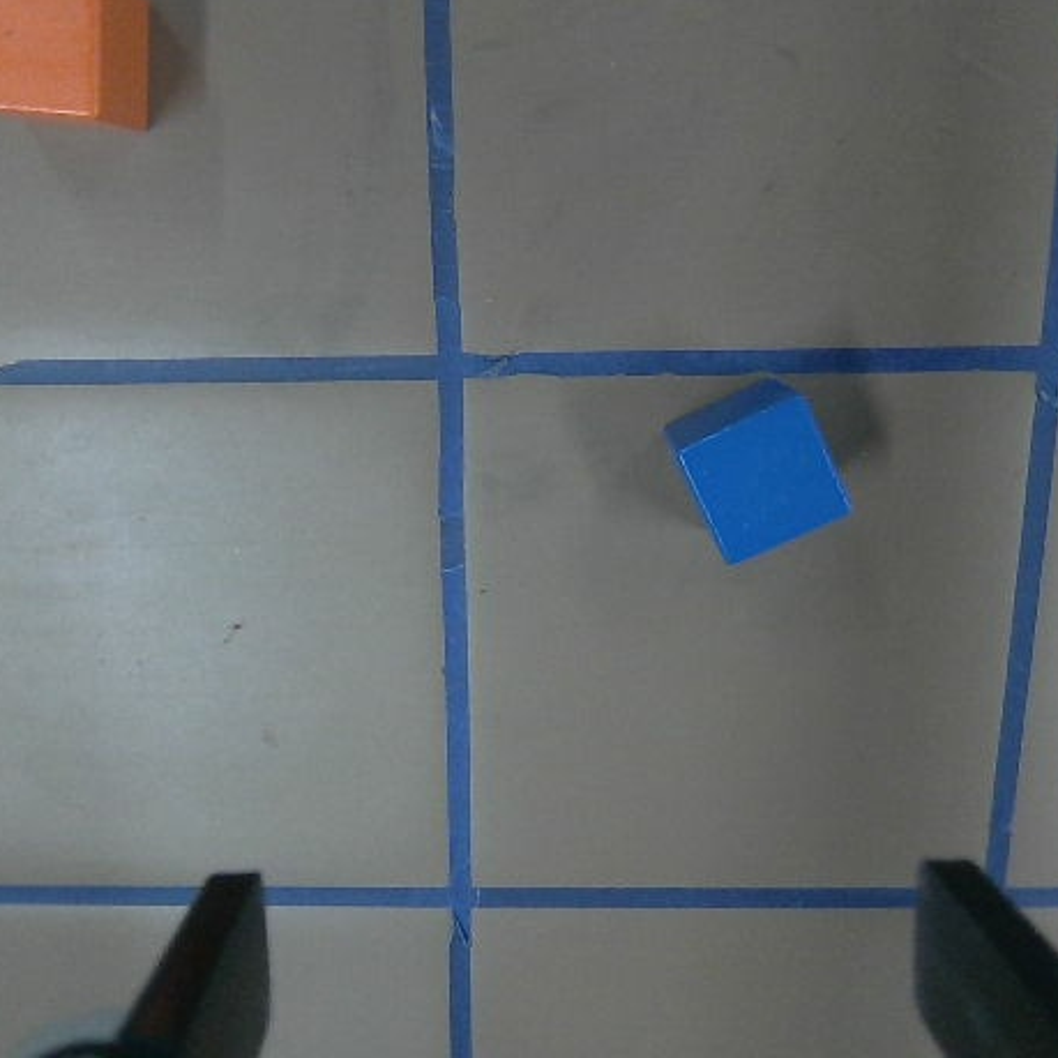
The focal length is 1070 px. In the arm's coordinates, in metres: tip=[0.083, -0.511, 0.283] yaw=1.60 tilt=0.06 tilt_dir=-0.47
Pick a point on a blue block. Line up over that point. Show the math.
Blue block: at (754, 457)
Where the gripper would land: (555, 529)
Offset right in the picture: about 0.071 m
Offset up in the picture: about 0.035 m
Picture right, in the arm's axes = (cos(yaw), sin(yaw)) = (cos(1.60), sin(1.60)) = (-0.029, 1.000)
Picture up, in the arm's axes = (-sin(yaw), cos(yaw)) = (-1.000, -0.029)
Move = offset right * picture right + offset up * picture up = 0.071 * (-0.029, 1.000) + 0.035 * (-1.000, -0.029) = (-0.037, 0.070) m
New position = tip + move = (0.083, -0.511) + (-0.037, 0.070) = (0.046, -0.441) m
Distance to move = sqrt((-0.037)^2 + 0.070^2) = 0.079 m
Lined up already (within 0.02 m)? 0.079 >= 0.02, so no
